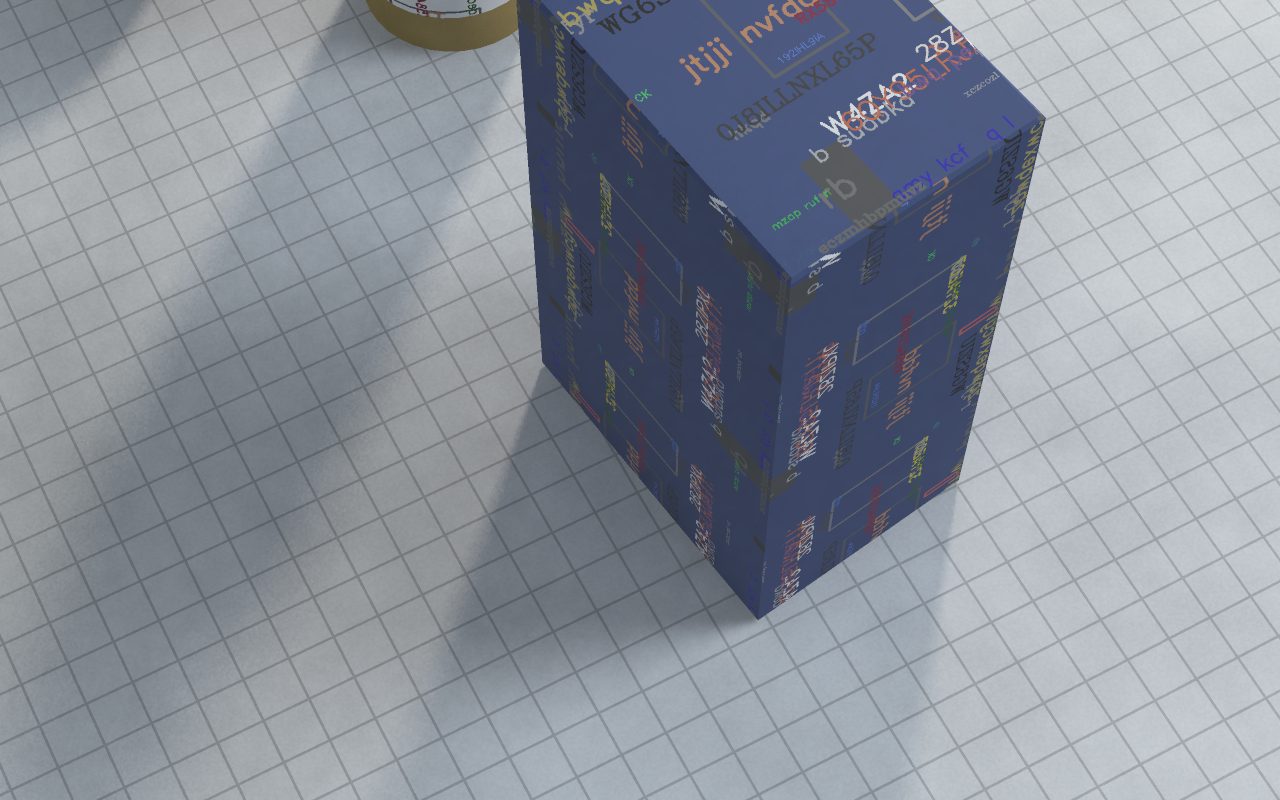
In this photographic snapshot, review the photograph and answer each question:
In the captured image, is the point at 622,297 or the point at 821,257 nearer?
the point at 821,257

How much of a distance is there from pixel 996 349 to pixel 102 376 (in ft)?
0.74

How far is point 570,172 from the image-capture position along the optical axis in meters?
0.55

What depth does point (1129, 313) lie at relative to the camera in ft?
2.14

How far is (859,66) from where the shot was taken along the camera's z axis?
497 millimetres

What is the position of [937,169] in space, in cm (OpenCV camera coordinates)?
(5.7, -4.4, 48.6)

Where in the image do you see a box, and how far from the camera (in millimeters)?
(772, 257), 476 millimeters

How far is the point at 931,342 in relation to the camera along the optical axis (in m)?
0.54

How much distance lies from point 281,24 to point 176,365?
108mm

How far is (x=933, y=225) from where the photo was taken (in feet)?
1.63

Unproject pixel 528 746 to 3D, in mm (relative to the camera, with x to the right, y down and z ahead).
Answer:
(-26, 81, 597)

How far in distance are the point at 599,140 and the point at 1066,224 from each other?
0.621 feet

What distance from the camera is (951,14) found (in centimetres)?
69.8

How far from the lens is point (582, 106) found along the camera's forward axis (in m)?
0.52

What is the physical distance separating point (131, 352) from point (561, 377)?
4.33 inches

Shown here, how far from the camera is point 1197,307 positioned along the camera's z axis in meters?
0.65

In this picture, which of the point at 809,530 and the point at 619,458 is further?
the point at 619,458

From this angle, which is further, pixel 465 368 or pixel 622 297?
pixel 465 368
